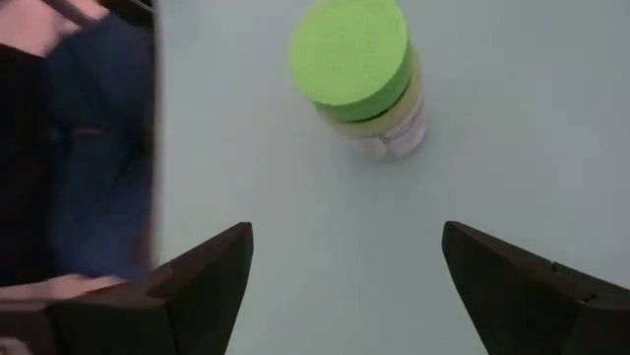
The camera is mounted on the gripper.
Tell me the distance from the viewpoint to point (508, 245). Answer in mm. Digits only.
84
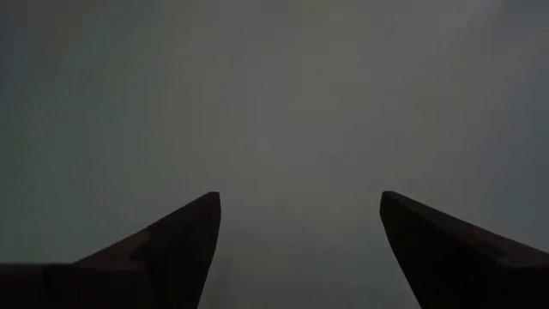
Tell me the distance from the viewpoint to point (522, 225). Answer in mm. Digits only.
149
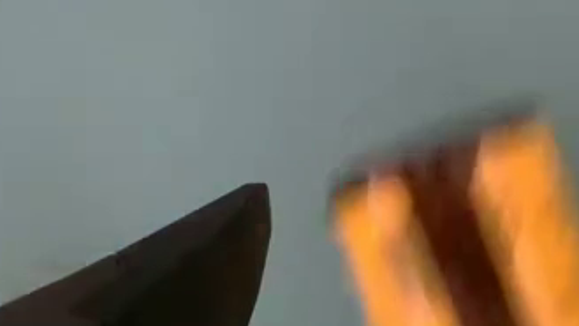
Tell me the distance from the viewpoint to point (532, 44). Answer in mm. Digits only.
196
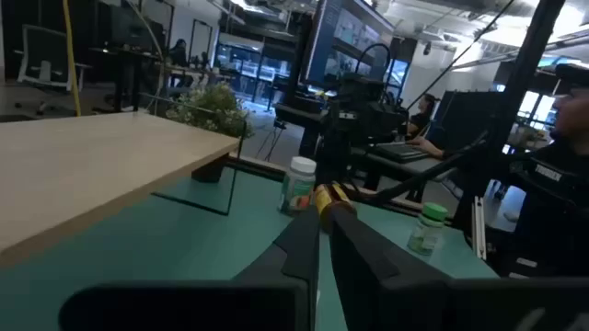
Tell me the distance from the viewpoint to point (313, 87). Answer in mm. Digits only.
1258
